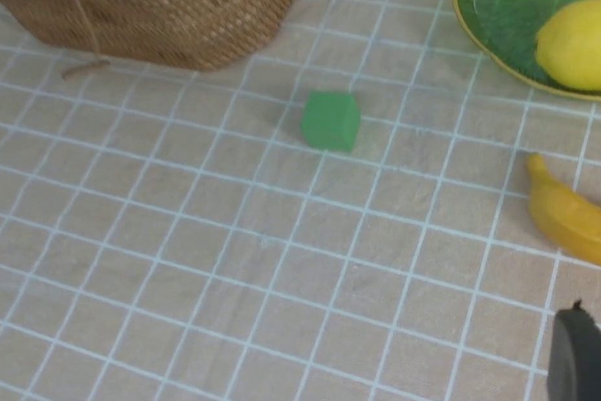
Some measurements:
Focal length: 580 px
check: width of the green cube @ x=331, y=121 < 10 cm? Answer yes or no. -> yes
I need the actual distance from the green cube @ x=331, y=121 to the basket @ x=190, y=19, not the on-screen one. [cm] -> 13 cm
